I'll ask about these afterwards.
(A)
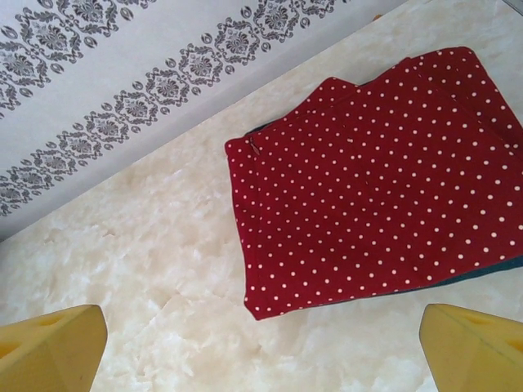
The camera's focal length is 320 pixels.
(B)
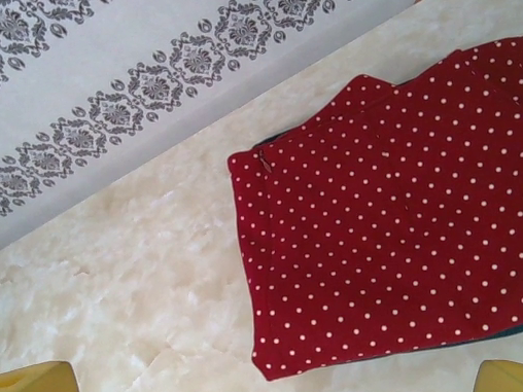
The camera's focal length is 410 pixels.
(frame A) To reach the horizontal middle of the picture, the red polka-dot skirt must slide left.
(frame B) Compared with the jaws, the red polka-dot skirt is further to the right in the image.
